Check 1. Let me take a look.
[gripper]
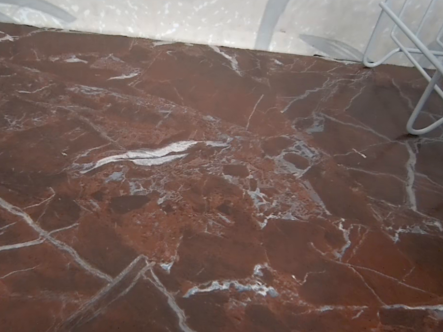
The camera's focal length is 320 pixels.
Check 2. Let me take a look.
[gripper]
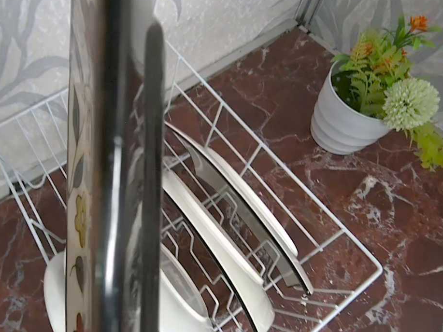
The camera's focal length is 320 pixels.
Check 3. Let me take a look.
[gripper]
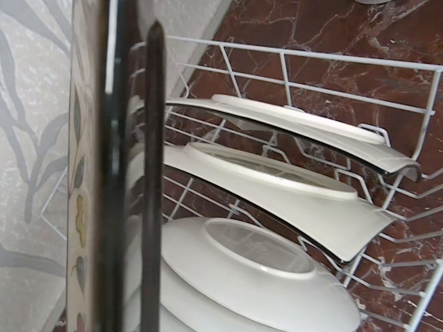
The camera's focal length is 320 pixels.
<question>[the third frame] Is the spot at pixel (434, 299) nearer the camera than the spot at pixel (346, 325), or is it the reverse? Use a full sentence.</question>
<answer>Between the spot at pixel (434, 299) and the spot at pixel (346, 325), the lens is nearest to the spot at pixel (346, 325).</answer>
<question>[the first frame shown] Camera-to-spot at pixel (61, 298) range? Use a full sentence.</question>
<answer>From where the picture was taken, the spot at pixel (61, 298) is about 16.1 centimetres away.</answer>
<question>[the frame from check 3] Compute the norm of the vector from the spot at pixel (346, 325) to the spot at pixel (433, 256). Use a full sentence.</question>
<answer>Between the spot at pixel (346, 325) and the spot at pixel (433, 256), the distance is 15.3 centimetres.</answer>
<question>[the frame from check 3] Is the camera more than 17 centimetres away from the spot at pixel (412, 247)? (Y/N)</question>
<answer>Y</answer>
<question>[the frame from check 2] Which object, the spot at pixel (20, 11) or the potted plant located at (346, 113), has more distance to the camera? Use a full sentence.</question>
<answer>Out of the spot at pixel (20, 11) and the potted plant located at (346, 113), the one further from the camera is the potted plant located at (346, 113).</answer>
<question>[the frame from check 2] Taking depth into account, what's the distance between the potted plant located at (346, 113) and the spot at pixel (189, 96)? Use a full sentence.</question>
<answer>From the potted plant located at (346, 113) to the spot at pixel (189, 96) it is 27.3 centimetres.</answer>
